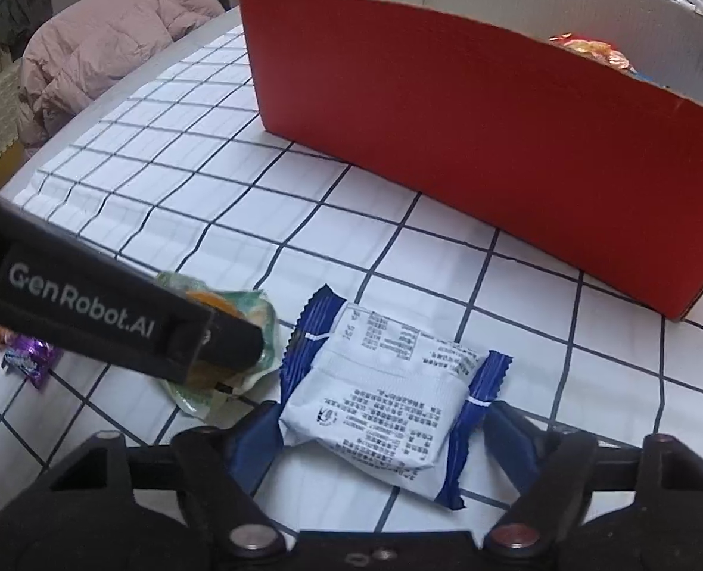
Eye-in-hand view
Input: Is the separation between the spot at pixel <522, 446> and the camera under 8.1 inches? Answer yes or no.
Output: Yes
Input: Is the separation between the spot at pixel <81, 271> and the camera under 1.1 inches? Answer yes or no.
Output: No
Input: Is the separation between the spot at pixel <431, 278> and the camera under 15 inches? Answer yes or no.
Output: Yes
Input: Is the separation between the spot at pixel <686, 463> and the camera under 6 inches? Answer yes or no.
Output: Yes
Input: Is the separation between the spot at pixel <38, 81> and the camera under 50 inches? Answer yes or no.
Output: Yes
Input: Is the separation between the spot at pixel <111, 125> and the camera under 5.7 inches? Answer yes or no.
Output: No
